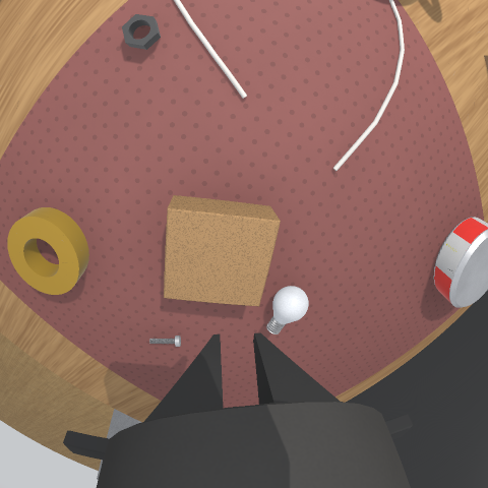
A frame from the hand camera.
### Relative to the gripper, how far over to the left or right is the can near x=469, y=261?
205 mm to the right.

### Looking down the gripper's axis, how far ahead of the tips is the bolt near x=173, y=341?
73 mm.

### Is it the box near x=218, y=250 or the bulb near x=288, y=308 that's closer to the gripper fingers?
The box.

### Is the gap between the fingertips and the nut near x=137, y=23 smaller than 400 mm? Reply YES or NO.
YES.

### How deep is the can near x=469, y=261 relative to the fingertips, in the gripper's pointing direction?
45 mm.

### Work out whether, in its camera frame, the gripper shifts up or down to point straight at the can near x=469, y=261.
Up.

